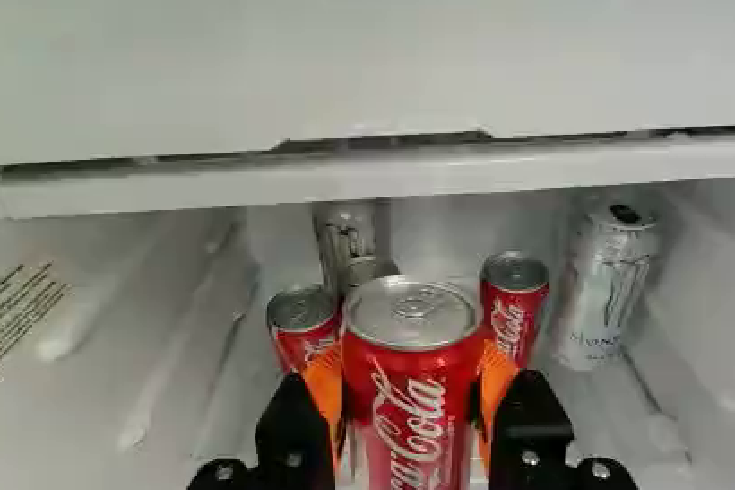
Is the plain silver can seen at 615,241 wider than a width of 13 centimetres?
No

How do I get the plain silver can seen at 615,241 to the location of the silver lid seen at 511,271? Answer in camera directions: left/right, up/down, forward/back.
6.0 centimetres to the left; 2.0 centimetres down; 7.1 centimetres forward

